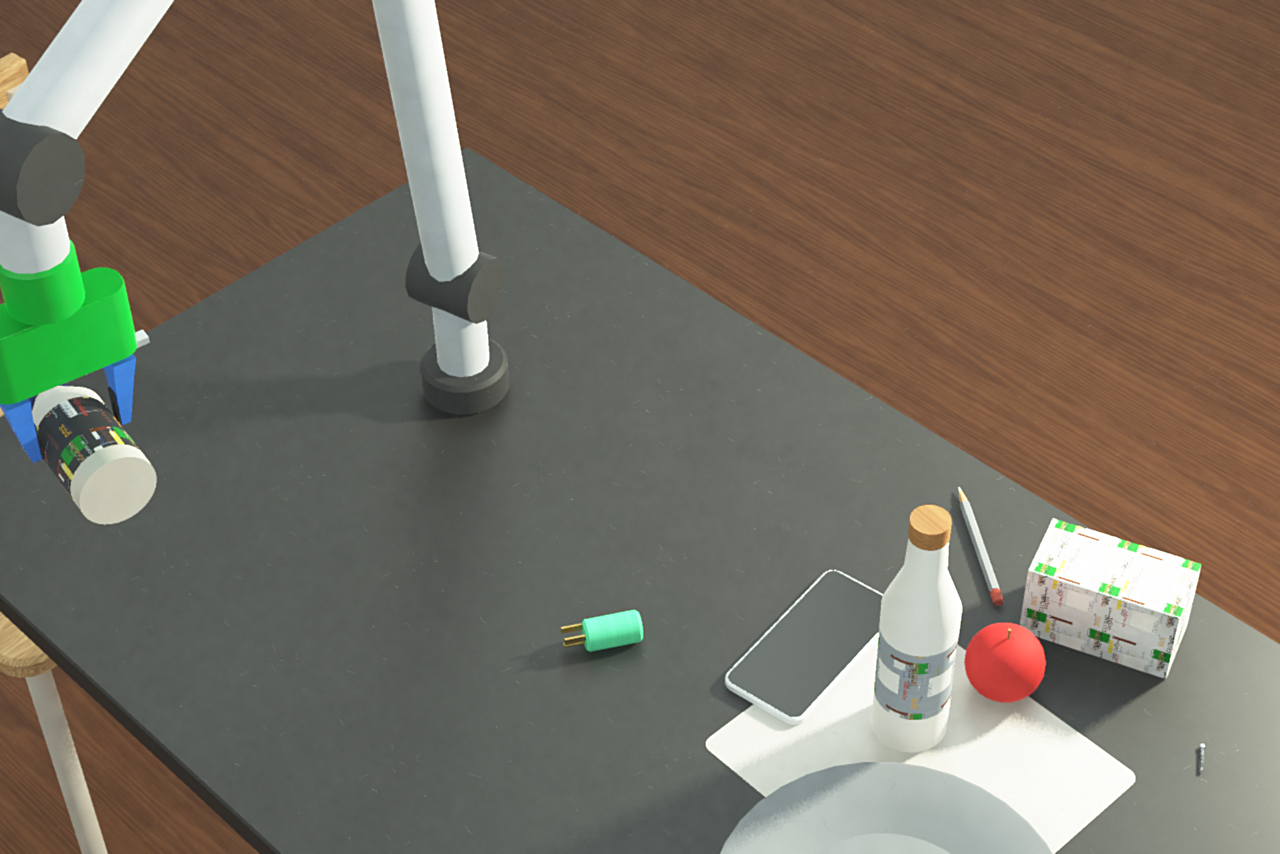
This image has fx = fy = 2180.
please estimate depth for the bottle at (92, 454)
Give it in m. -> 1.50 metres
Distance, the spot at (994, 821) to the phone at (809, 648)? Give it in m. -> 0.22 metres
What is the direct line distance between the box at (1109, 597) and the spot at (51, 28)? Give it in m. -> 2.90 metres
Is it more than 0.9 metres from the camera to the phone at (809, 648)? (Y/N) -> Y
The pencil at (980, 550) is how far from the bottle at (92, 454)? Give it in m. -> 0.76 metres
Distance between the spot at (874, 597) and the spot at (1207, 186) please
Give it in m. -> 2.06 metres
